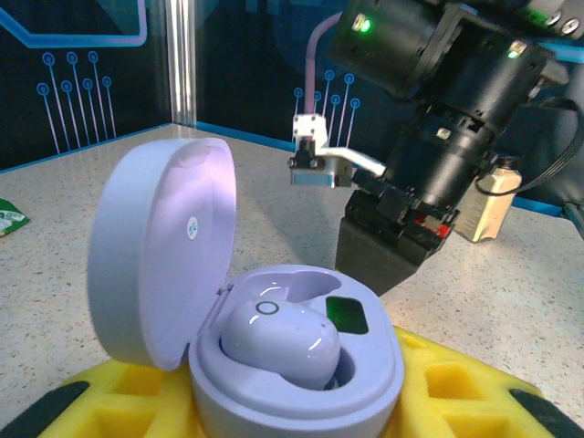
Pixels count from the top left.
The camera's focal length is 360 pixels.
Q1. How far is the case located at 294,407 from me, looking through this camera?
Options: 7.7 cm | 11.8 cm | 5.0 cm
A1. 5.0 cm

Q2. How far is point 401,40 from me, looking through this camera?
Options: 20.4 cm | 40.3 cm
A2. 20.4 cm

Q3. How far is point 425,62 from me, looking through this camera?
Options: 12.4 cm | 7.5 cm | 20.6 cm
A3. 20.6 cm

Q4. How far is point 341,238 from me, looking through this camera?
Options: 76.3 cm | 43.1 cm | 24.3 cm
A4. 24.3 cm

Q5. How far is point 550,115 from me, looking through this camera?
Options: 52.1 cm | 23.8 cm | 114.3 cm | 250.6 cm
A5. 52.1 cm

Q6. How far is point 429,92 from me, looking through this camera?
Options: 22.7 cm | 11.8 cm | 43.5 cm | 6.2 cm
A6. 22.7 cm

